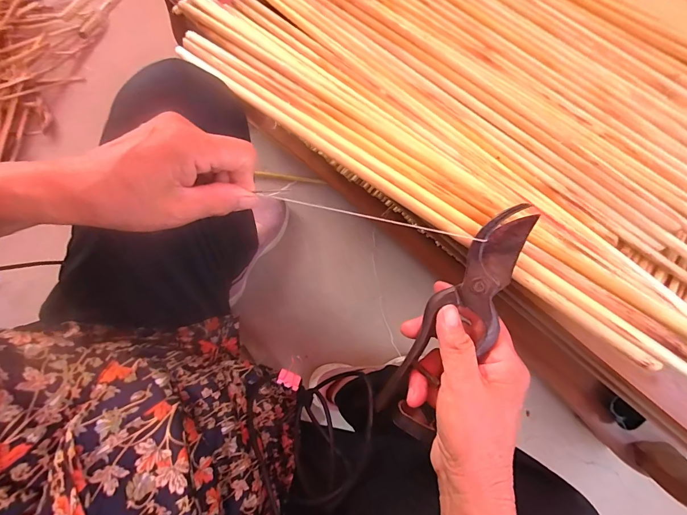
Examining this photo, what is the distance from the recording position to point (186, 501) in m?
0.20

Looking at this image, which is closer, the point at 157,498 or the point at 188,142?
the point at 157,498

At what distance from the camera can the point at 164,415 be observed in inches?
8.20

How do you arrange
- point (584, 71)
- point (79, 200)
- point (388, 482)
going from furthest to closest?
point (584, 71) → point (388, 482) → point (79, 200)

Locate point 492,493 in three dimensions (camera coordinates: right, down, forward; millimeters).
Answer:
(91, 144, 215)

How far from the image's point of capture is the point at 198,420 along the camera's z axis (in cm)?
29.5

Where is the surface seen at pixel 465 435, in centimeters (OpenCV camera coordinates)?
(7.8, 11.4, 22.6)

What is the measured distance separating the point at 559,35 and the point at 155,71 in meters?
0.40

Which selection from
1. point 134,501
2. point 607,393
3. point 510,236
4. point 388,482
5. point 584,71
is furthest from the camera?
point 607,393

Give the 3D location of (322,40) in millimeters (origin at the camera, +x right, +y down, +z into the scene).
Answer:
(-23, -230, 374)

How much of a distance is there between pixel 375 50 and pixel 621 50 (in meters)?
0.26

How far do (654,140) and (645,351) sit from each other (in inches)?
9.37

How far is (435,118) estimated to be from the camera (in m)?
0.35

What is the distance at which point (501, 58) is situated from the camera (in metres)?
0.37

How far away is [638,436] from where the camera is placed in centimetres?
56.8

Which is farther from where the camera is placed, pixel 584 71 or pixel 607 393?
pixel 607 393

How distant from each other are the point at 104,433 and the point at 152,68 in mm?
281

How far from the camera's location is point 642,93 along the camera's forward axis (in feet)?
1.17

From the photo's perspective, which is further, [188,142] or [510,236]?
[510,236]

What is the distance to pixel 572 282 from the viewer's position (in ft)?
0.80

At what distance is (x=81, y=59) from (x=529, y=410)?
1.26 meters

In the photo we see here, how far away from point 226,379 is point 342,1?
1.345 ft

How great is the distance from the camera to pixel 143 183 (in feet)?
0.72
